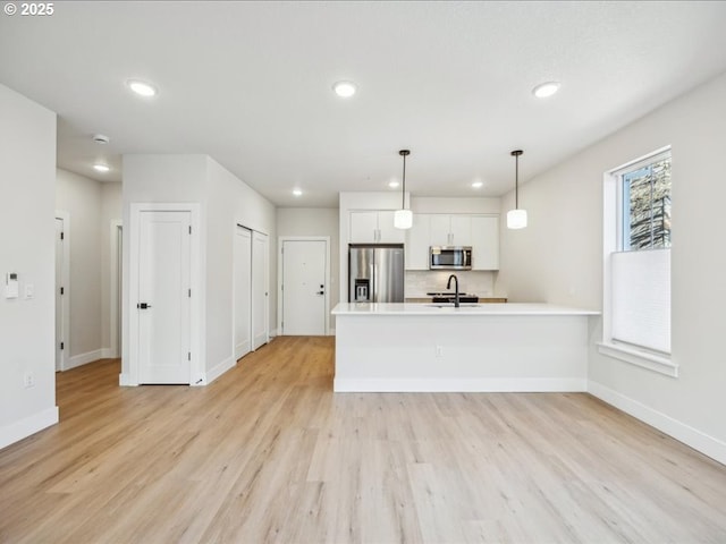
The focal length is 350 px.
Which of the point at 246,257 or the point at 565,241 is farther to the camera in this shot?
the point at 246,257

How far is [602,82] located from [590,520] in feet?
8.85

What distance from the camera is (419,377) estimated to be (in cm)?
368

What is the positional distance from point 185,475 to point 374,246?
4124mm

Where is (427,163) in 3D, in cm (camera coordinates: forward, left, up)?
(423, -78, 133)

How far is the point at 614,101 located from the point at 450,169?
1972 mm

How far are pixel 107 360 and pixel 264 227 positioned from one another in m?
3.08

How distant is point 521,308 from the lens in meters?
3.77

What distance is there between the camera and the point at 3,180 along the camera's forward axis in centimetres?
252

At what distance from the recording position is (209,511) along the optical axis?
1.80 metres

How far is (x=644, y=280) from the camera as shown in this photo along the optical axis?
3002 millimetres

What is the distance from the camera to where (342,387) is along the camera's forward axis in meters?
3.66

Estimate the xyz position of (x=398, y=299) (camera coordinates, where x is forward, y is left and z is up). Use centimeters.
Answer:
(561, -58, -45)

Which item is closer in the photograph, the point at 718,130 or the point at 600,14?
the point at 600,14

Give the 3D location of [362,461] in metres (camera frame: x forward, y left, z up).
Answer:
(2.28, 0.00, -1.25)

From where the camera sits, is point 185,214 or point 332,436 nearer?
point 332,436

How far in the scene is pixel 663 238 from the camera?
2.88 meters

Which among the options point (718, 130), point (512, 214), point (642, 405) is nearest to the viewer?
point (718, 130)

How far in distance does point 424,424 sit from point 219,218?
3.32 m

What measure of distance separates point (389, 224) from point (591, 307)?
308 cm

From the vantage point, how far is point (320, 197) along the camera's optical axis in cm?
606

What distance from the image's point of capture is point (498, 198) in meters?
6.04

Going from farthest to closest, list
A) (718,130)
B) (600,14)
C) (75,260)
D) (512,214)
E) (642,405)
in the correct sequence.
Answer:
(75,260) → (512,214) → (642,405) → (718,130) → (600,14)
